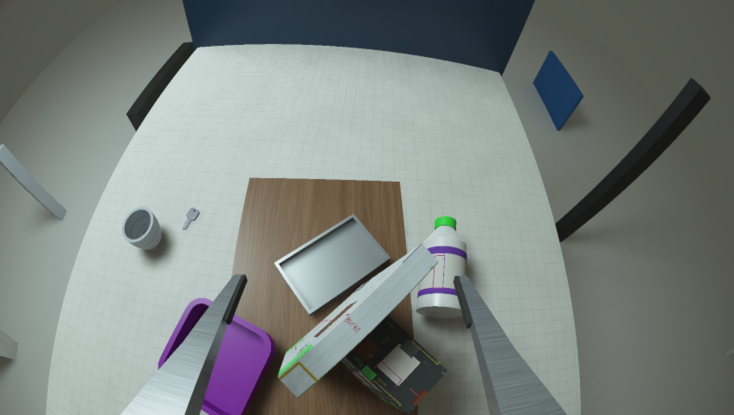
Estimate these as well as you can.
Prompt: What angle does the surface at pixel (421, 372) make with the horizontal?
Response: 0°

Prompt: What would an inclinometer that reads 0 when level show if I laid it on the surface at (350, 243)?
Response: 0°

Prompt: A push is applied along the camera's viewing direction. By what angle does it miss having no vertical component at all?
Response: 58°

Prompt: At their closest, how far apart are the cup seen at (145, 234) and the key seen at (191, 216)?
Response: 1.4 inches

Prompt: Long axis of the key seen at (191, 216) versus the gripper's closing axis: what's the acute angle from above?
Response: 70°

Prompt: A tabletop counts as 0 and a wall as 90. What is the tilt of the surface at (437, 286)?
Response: 29°

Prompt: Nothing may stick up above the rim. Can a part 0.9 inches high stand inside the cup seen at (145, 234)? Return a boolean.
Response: true

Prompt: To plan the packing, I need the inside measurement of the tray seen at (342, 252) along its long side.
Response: 4.7 inches

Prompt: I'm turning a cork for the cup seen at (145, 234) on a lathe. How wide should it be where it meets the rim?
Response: 1.9 inches

